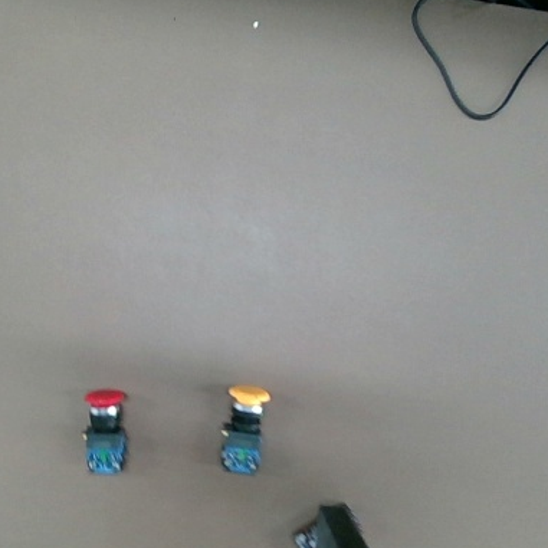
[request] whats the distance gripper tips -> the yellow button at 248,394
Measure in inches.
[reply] 14.5 inches
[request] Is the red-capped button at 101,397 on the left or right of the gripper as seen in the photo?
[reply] Left
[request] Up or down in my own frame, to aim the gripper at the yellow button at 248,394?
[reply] Down
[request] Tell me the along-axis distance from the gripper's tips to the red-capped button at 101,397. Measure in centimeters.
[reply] 37.1 centimeters
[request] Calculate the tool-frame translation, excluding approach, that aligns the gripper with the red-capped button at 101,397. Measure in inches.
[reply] 3.0 inches left, 2.4 inches down
